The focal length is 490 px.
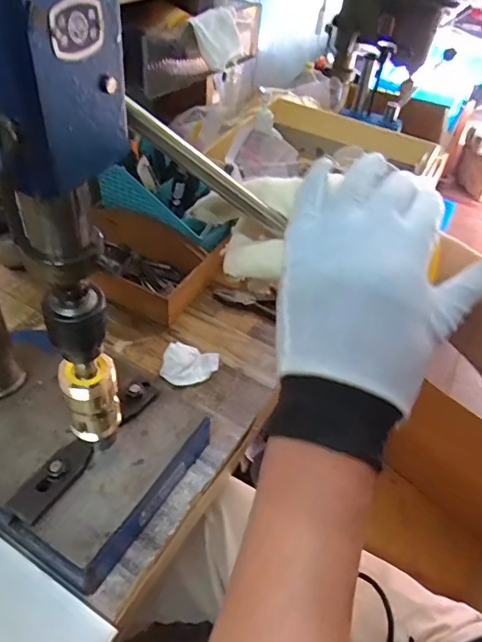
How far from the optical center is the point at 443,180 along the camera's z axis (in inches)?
94.21

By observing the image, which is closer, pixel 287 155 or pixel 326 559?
pixel 326 559

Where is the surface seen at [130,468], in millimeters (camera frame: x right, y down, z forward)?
(-96, 128, 423)

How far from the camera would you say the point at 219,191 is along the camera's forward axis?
0.313m

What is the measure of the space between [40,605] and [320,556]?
0.268 meters

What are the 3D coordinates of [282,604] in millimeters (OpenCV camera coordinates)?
(19, 128, 221)

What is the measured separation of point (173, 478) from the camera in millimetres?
448

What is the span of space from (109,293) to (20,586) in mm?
340

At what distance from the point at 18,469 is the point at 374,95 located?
4.163 ft

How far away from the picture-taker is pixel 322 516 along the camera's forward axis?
0.769 ft

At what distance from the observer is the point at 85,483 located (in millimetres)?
410

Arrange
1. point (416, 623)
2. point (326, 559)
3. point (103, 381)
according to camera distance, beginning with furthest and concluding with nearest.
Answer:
1. point (416, 623)
2. point (103, 381)
3. point (326, 559)

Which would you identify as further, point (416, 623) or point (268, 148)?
point (268, 148)

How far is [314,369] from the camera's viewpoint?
26.6cm

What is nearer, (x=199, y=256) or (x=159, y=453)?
(x=159, y=453)

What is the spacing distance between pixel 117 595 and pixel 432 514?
30.22 inches

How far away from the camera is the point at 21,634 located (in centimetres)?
36.4

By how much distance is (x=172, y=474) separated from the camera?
1.461 feet

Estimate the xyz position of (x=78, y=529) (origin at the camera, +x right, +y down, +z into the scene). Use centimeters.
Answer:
(-12.7, 16.3, 38.2)

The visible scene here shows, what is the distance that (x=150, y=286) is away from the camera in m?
0.648

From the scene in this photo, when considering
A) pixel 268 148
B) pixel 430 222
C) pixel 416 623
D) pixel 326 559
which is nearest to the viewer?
pixel 326 559

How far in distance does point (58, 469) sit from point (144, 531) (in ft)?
0.319

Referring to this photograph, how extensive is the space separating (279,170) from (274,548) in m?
0.542
